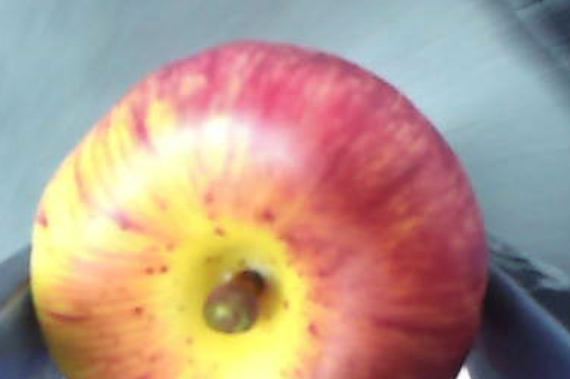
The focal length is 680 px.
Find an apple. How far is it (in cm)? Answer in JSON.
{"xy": [256, 251], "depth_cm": 8.8}
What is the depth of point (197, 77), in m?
0.092
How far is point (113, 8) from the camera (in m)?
0.310
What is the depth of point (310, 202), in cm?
8.5
